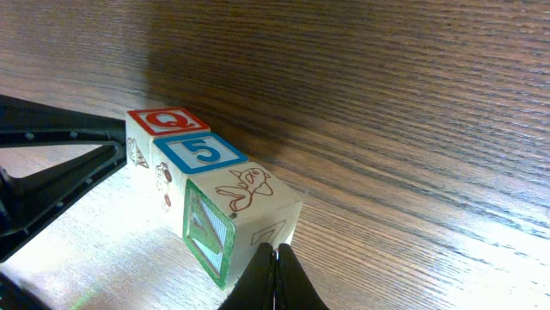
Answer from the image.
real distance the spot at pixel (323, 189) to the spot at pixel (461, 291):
2.8 in
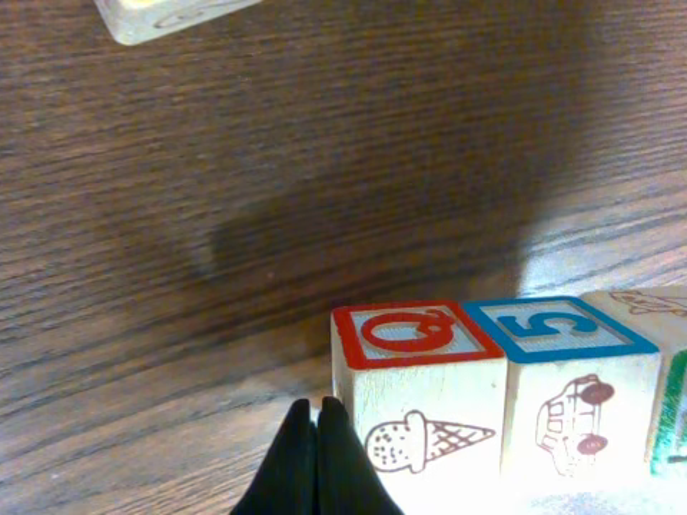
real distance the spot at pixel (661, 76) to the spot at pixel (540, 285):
2.9 in
